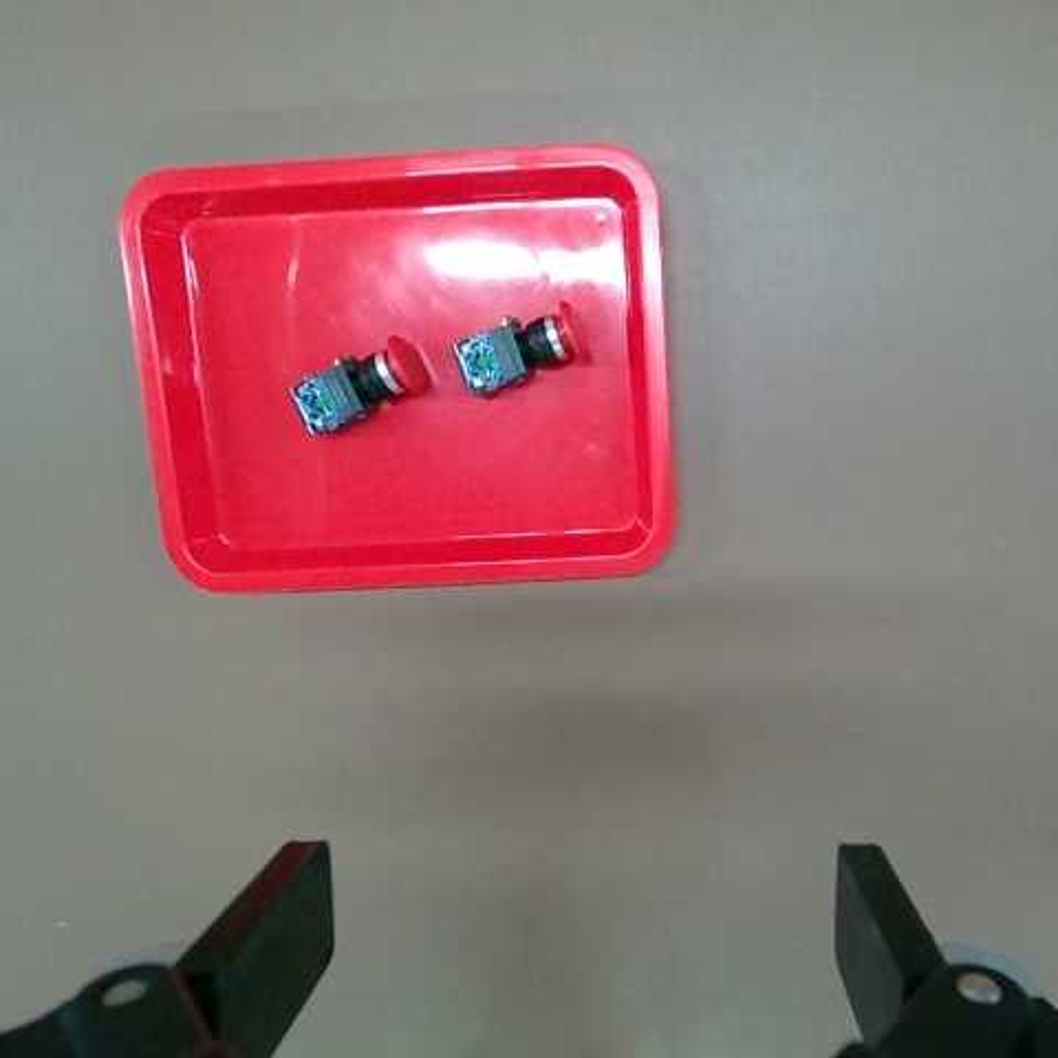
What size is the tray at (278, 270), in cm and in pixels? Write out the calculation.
Actual size ≈ 33.3 cm
Edge pixels: (141, 385), (665, 356)
Apparent size = √((665 - 141)² + (385 - 356)²) = 525 px
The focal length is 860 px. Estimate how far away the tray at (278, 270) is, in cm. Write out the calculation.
Depth = focal length × actual size / apparent size = 860 × 33.3 / 525 = 54.5 cm
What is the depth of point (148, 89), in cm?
53.3
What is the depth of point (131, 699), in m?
0.608
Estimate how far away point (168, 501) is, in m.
0.549
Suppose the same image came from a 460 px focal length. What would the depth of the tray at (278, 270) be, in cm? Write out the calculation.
Depth = focal length × actual size / apparent size = 460 × 33.3 / 525 = 29.2 cm
